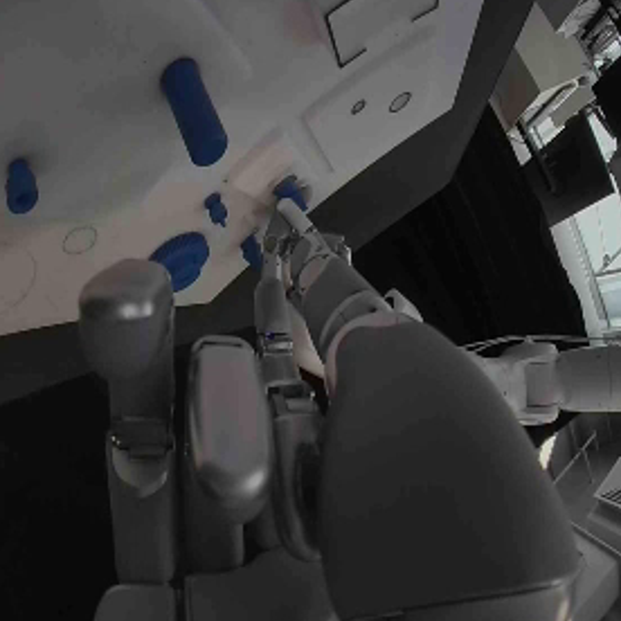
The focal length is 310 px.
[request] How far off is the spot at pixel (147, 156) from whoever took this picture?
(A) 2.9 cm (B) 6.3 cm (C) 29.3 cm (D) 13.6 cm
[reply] (D)
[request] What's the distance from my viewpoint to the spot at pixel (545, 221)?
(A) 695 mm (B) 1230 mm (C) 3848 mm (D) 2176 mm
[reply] (B)
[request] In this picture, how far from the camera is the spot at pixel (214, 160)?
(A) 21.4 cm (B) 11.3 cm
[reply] (B)
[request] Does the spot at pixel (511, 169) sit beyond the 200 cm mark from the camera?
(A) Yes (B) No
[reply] (B)
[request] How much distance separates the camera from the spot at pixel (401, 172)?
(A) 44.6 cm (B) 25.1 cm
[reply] (A)
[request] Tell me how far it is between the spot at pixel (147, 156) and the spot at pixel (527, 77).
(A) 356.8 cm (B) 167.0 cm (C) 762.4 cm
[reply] (B)
